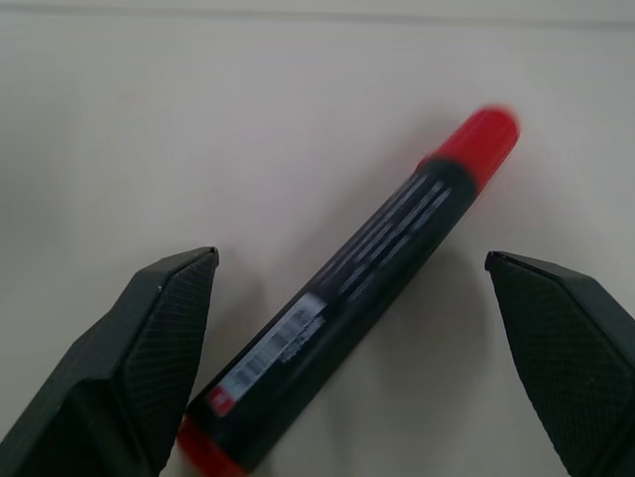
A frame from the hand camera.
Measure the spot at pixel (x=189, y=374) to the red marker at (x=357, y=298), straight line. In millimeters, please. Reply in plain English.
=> Taking depth into account, the spot at pixel (x=189, y=374) and the red marker at (x=357, y=298) are 37 millimeters apart.
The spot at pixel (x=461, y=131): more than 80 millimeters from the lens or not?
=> yes
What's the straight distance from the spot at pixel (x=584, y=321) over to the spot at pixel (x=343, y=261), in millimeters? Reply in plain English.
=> The spot at pixel (x=584, y=321) and the spot at pixel (x=343, y=261) are 46 millimeters apart.
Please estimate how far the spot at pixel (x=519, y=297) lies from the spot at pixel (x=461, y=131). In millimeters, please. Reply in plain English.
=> The distance of the spot at pixel (x=519, y=297) from the spot at pixel (x=461, y=131) is about 52 millimeters.
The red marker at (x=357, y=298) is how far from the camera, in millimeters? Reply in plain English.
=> The red marker at (x=357, y=298) appears at a camera distance of 84 millimeters.
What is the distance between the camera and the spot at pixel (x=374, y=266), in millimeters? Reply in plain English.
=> The image puts the spot at pixel (x=374, y=266) at a depth of 88 millimeters.
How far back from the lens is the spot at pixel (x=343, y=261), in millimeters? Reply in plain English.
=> Looking through the camera, the spot at pixel (x=343, y=261) is about 89 millimeters away.
